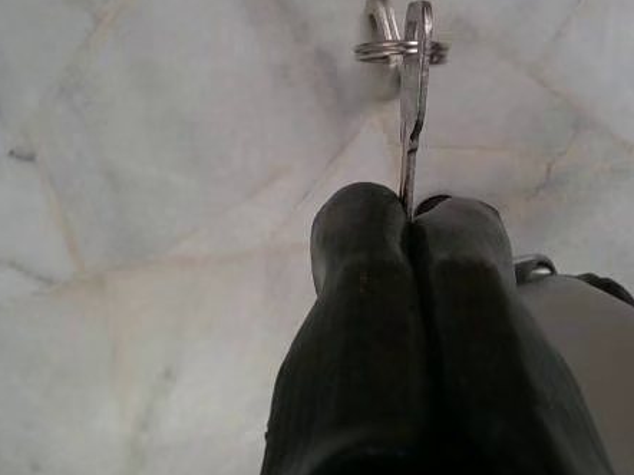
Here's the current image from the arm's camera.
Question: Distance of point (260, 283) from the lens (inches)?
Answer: Maybe 26 in.

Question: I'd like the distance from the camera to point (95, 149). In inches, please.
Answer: Maybe 26 in.

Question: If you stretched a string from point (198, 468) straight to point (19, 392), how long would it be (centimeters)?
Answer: Just about 22 cm.

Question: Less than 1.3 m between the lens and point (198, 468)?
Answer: Yes

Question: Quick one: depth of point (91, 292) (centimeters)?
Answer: Point (91, 292) sits about 67 cm away.

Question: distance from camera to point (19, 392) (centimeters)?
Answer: The depth is 69 cm.

